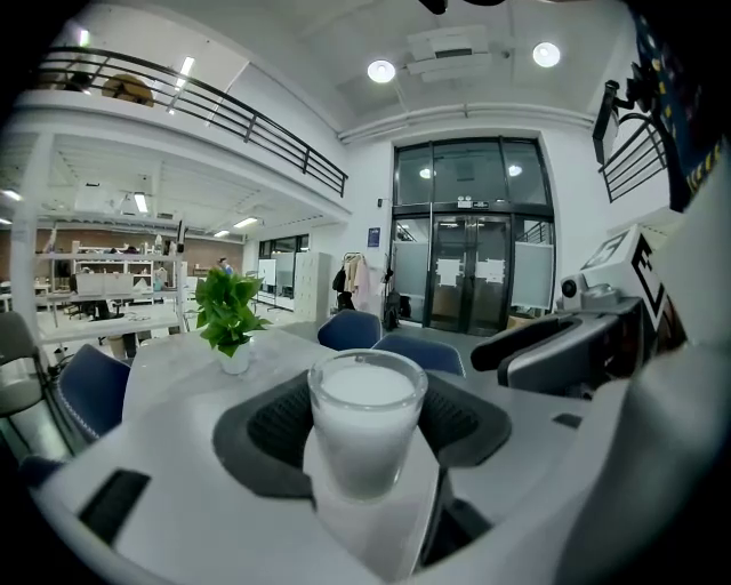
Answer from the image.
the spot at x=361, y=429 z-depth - 8 centimeters
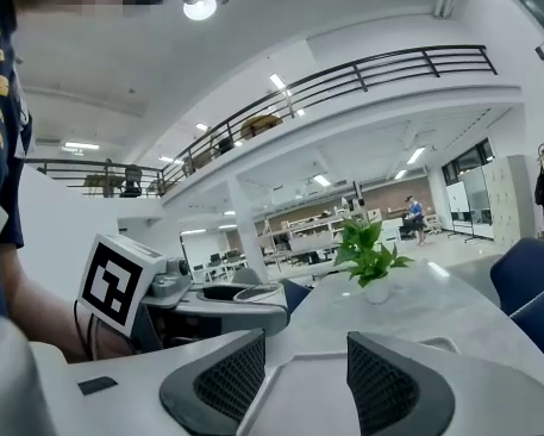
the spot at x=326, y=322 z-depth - 51 centimeters
